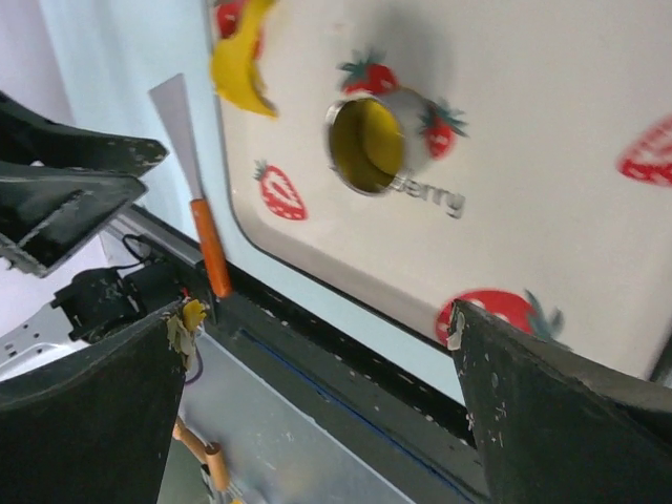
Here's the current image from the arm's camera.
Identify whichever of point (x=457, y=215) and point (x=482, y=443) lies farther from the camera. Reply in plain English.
Point (x=457, y=215) is more distant.
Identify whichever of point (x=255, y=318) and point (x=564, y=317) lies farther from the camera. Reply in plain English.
Point (x=255, y=318) is more distant.
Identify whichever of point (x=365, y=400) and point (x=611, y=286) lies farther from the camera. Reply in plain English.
Point (x=365, y=400) is more distant.
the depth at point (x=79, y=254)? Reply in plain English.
83.9 cm or so.
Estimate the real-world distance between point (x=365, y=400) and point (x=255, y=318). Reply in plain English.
Looks like 16.7 cm.
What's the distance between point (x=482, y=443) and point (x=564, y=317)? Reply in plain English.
Around 16.3 cm, point to point.
